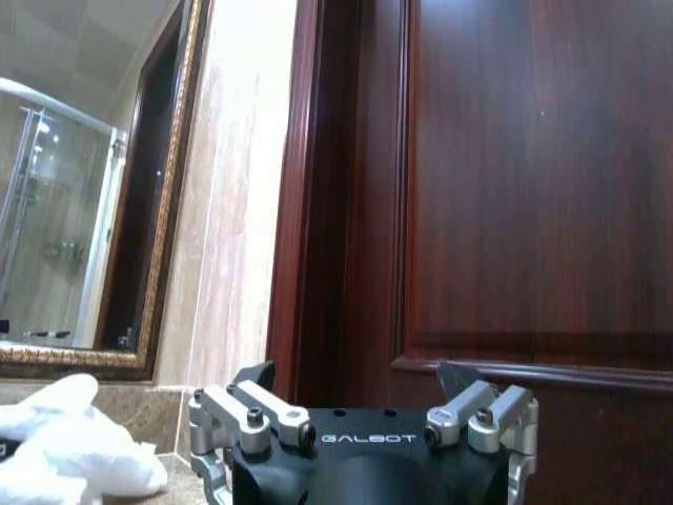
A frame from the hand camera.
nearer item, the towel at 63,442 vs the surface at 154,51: the towel at 63,442
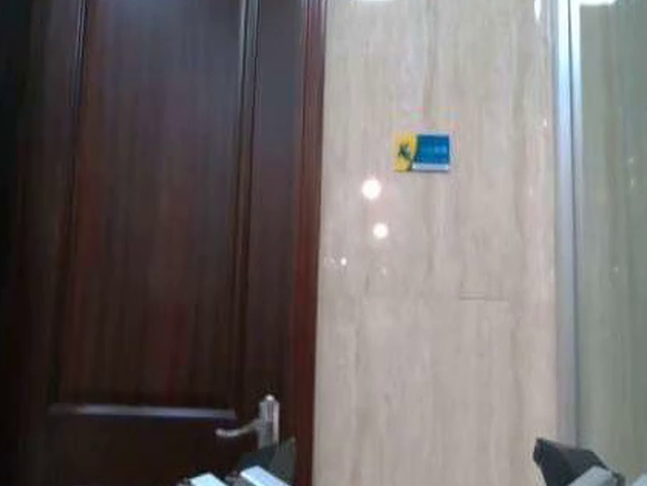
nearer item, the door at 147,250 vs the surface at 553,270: the surface at 553,270
